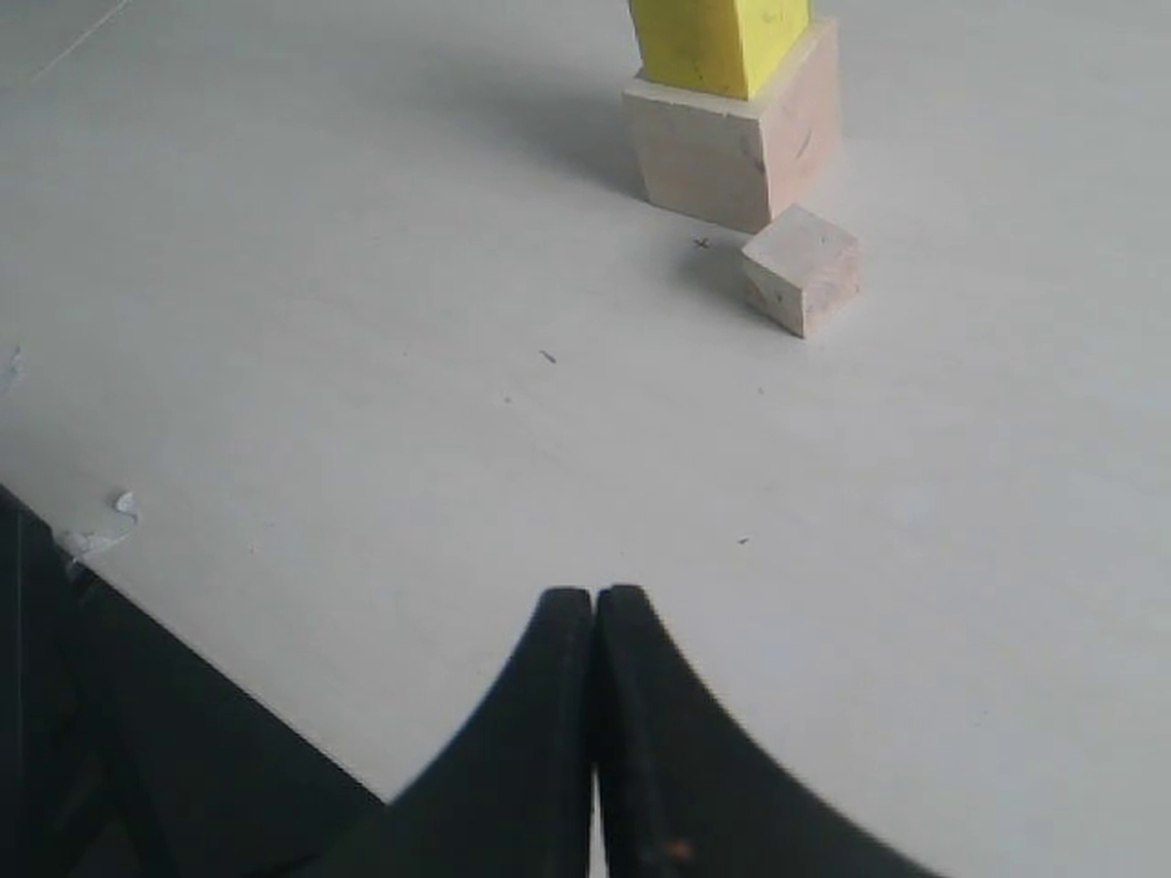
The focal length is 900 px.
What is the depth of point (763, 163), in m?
0.44
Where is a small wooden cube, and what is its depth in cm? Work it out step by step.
Location: (802, 260)
Edge pixels: (759, 306), (844, 231)
Apparent size = sqrt((844 - 759)^2 + (306 - 231)^2) = 113 px
Real size: about 5.4 cm
Depth = focal length * real size / apparent size = 900 * 5.4 / 113 = 43.0 cm
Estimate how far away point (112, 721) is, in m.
0.48
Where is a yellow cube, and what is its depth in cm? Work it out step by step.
Location: (718, 46)
Edge pixels: (641, 49), (789, 49)
Apparent size = 789 - 641 = 148 px
Real size: about 7.1 cm
Depth = focal length * real size / apparent size = 900 * 7.1 / 148 = 43.2 cm
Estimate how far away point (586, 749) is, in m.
0.09
